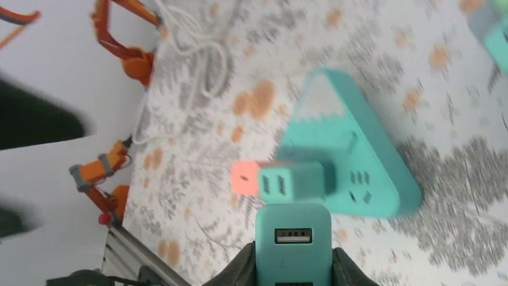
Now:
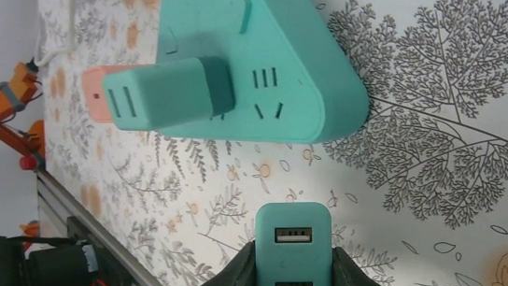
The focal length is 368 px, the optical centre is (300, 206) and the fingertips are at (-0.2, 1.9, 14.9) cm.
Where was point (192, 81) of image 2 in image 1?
[316, 175]
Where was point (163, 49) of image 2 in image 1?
[284, 151]
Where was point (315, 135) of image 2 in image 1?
[392, 213]
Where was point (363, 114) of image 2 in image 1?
[418, 203]
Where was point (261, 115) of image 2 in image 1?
[354, 199]
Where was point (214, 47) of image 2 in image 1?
[324, 155]
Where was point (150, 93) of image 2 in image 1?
[296, 181]
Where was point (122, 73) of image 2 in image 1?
[278, 167]
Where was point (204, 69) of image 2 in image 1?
[323, 169]
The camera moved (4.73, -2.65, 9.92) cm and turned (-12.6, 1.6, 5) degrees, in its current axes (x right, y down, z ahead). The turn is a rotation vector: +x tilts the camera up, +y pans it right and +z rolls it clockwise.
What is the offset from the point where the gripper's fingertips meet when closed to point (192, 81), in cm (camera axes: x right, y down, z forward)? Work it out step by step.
In image 1: (316, 175)
Lens distortion: small
Corrected for the turn = (316, 175) rotated by (12.6, -1.6, -5) degrees = (300, 90)
Shift in x = 300 - 192 = 108 px
Pixels from centre = 300 - 300 = 0 px
Depth = (focal length * move right - pixels from centre * move ahead) / shift = (368 * 4.73 - 0 * 9.92) / 108 = (1740.64 - 0) / 108 = 1740.64 / 108 = 16.1 cm
Right of the camera = (x - centre x) * depth / focal length = (192 - 300) * 16.1 / 368 = -4.7 cm
Down from the camera = (y - centre y) * depth / focal length = (81 - 206) * 16.1 / 368 = -5.5 cm
Offset = (right, down, depth) - fingertips = (-4.7, -5.5, 16.1) - (-0.2, 1.9, 14.9) = (-4.5, -7.4, 1.2) cm
Would the fingertips close on that exact spot? no
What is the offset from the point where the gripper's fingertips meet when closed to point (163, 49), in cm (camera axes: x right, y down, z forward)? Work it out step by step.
In image 1: (284, 151)
Lens distortion: small
Corrected for the turn = (284, 151) rotated by (12.6, -1.6, -5) degrees = (264, 66)
Shift in x = 264 - 163 = 101 px
Pixels from centre = 264 - 300 = -36 px
Depth = (focal length * move right - pixels from centre * move ahead) / shift = (368 * 4.73 - (-36) * 9.92) / 101 = (1740.64 - (-357.12)) / 101 = 2097.76 / 101 = 20.8 cm
Right of the camera = (x - centre x) * depth / focal length = (163 - 300) * 20.8 / 368 = -7.7 cm
Down from the camera = (y - centre y) * depth / focal length = (49 - 206) * 20.8 / 368 = -8.9 cm
Offset = (right, down, depth) - fingertips = (-7.7, -8.9, 20.8) - (-0.2, 1.9, 14.9) = (-7.5, -10.8, 5.9) cm
Would the fingertips close on that exact spot? no
